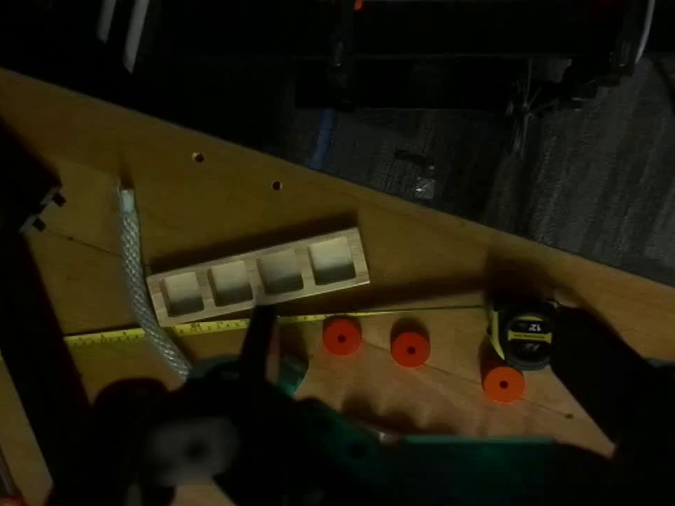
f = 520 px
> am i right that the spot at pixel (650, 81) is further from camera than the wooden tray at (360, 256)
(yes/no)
yes
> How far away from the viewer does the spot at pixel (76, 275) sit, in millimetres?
544 millimetres
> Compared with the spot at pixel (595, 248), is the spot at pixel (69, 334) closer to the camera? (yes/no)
yes
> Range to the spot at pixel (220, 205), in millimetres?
510 millimetres
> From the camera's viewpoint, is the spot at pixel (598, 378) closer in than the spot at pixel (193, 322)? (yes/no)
yes
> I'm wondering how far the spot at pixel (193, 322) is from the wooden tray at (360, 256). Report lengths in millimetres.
190 millimetres
